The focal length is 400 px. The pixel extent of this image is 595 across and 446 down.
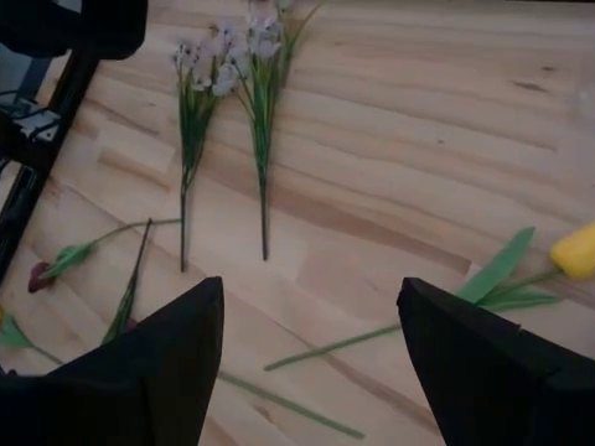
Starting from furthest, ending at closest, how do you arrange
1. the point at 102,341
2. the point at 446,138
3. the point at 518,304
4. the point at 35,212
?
the point at 35,212
the point at 102,341
the point at 446,138
the point at 518,304

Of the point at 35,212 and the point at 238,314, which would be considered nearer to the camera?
the point at 238,314

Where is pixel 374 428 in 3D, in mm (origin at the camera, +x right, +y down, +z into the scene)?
(70, 186, 367)

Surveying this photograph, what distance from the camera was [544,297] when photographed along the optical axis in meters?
0.325

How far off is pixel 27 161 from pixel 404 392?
2.395ft

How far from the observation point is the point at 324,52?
1.600 feet

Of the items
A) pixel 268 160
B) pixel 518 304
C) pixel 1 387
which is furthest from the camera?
pixel 268 160

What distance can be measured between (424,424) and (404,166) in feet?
0.777

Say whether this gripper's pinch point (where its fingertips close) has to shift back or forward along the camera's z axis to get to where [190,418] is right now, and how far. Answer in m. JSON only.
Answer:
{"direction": "back", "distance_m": 0.034}

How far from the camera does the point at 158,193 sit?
22.62 inches

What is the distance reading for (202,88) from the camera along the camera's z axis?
55.5 centimetres

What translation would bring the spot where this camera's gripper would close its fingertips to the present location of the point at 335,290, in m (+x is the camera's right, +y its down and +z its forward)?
(0.033, 0.050, 0.305)

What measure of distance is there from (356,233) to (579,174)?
0.636 ft

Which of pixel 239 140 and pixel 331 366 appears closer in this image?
pixel 331 366

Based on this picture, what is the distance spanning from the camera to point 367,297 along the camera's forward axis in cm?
39.7

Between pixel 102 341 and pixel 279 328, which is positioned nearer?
pixel 279 328

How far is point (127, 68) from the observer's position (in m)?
0.687

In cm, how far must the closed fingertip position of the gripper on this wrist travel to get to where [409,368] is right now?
29.4

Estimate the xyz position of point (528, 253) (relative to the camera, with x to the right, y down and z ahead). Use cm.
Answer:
(19.0, 2.5, 33.9)

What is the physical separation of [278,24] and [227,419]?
47.4 centimetres

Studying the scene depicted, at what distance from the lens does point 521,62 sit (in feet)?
1.232

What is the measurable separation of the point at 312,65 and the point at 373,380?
0.362 metres

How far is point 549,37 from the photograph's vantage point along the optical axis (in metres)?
0.368

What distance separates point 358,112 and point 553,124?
18.2cm

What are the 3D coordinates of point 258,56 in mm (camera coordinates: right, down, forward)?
(-50, -210, 505)

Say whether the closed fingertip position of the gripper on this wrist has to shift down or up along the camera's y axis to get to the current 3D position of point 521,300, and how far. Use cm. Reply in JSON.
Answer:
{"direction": "down", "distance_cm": 4.4}

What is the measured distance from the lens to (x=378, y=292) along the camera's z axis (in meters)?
0.392
